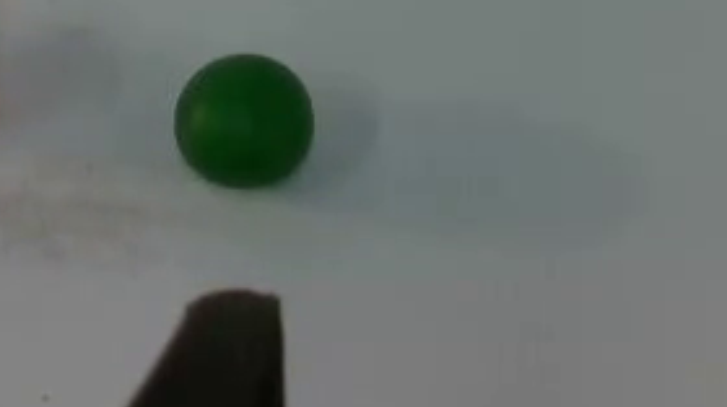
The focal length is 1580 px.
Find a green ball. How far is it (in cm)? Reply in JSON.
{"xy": [245, 107], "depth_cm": 49.4}
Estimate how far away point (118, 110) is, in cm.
53.5
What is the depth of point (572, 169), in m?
0.525
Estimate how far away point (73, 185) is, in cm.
51.8
